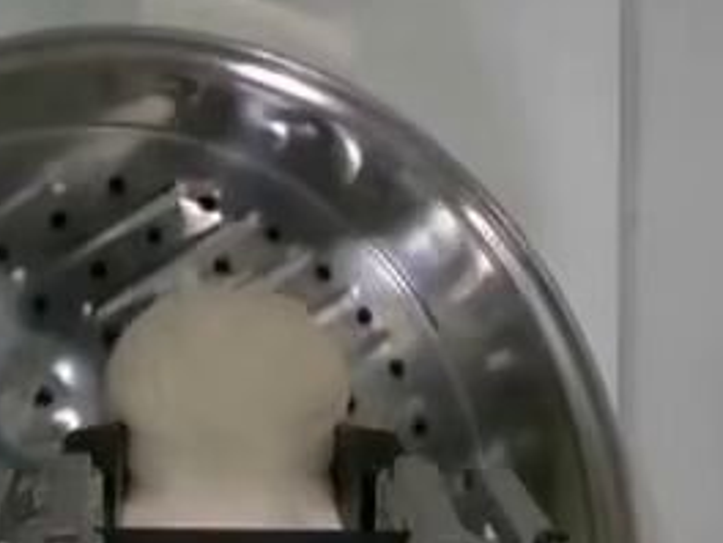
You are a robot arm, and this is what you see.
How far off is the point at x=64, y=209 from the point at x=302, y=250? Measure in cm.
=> Looks like 9.2 centimetres.
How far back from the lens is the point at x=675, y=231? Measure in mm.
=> I'd estimate 568 millimetres.
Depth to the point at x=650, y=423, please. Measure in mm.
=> It's 557 millimetres away.
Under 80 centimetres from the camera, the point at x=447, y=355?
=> yep
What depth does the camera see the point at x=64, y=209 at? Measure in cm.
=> Maybe 31.2 centimetres.
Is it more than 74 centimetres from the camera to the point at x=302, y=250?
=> nope
